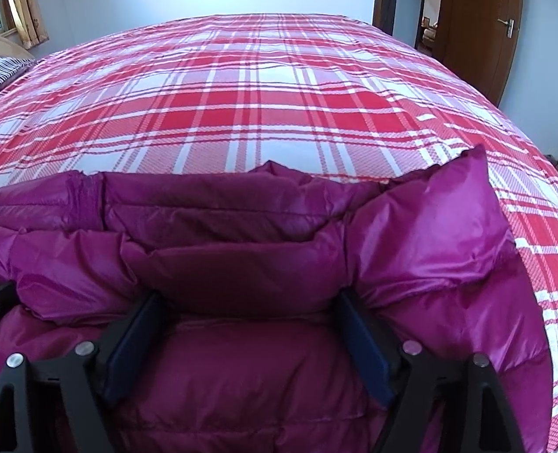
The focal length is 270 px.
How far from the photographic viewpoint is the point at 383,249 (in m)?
0.10

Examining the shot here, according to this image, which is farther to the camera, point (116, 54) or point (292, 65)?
point (116, 54)

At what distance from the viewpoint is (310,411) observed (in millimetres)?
75

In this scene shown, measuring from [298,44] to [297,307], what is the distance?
49.6cm

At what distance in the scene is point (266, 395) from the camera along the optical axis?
77mm

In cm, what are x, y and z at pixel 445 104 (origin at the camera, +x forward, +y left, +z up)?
(28.8, -23.4, 16.3)

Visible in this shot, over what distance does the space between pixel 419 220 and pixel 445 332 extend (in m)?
0.04

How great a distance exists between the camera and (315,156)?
191mm

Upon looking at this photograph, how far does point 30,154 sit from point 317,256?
0.32 meters

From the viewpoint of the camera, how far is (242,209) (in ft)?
0.33

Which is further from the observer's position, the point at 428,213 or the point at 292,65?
the point at 292,65

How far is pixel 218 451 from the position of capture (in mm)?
64

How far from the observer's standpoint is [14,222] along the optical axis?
0.09 metres

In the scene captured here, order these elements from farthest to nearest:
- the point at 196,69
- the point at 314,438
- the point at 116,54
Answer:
the point at 116,54 > the point at 196,69 > the point at 314,438

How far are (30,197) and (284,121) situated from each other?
7.87 inches

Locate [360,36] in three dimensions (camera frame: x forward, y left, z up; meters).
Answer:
(0.539, -0.226, 0.481)

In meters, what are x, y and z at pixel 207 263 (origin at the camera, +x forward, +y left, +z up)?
(0.091, 0.025, -0.013)

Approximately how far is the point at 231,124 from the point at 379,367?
0.682ft

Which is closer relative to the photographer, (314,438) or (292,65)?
(314,438)

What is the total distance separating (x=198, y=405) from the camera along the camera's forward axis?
2.79 inches

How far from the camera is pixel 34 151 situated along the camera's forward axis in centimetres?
20.2

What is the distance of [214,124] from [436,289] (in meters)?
0.20

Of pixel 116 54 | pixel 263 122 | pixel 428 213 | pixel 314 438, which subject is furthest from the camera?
pixel 116 54
